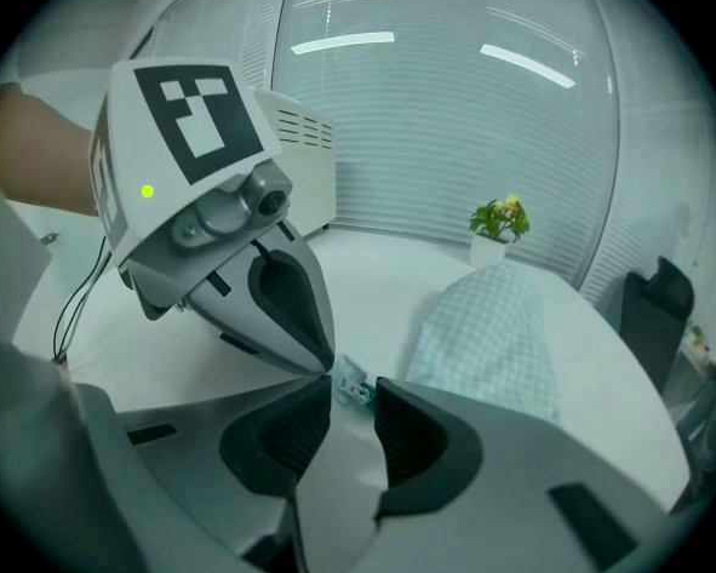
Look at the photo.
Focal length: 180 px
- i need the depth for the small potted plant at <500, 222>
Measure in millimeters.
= 290
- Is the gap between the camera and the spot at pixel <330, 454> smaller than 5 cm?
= no
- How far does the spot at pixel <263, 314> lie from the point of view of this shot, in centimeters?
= 10.5
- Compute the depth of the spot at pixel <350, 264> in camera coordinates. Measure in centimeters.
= 31.7
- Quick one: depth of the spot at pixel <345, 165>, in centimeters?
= 45.1
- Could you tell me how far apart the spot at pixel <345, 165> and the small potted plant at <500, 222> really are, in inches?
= 15.8
